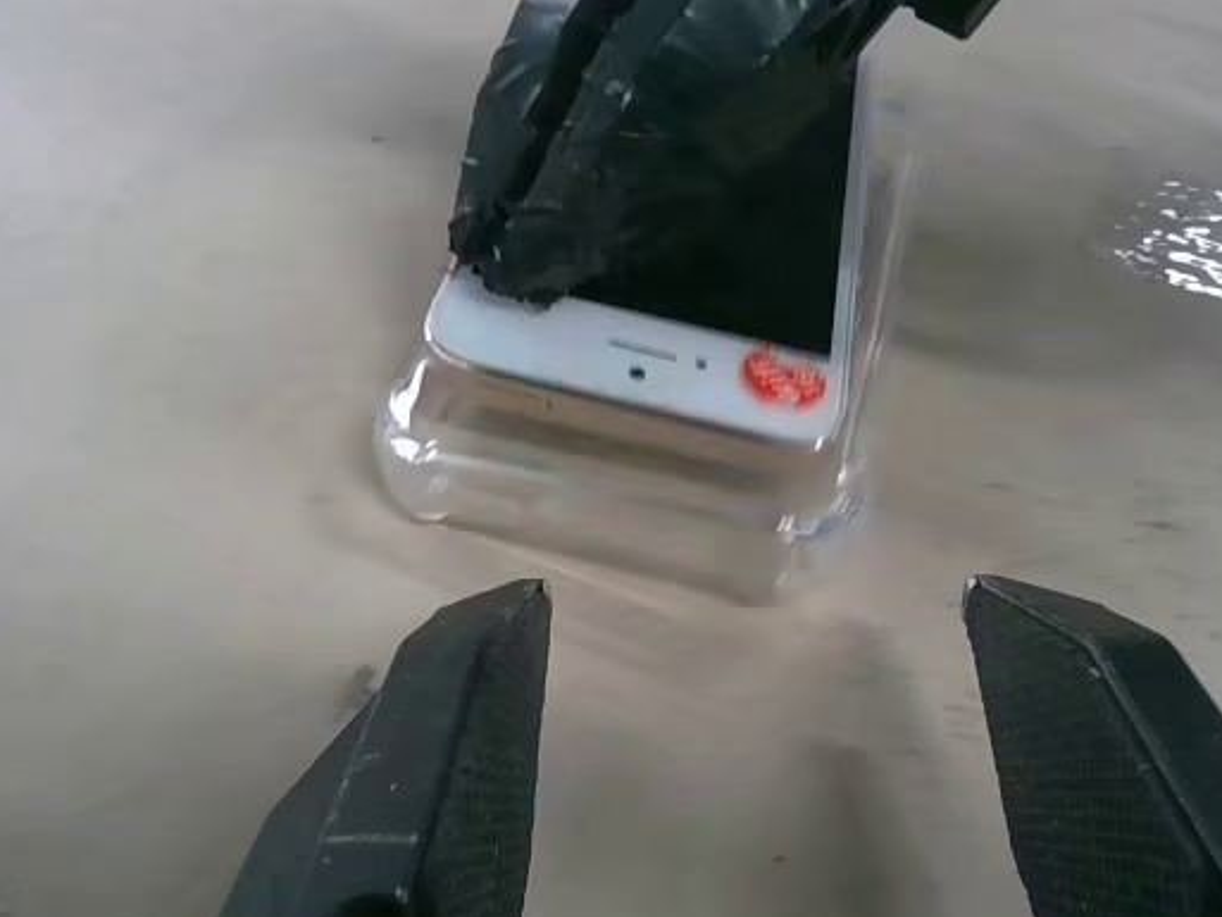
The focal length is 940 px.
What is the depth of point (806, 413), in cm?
12.0
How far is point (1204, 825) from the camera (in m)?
0.06
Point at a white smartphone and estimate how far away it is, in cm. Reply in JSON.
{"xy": [732, 341], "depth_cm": 12.4}
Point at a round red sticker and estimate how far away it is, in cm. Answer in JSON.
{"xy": [780, 379], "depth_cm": 12.2}
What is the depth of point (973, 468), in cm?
13.5
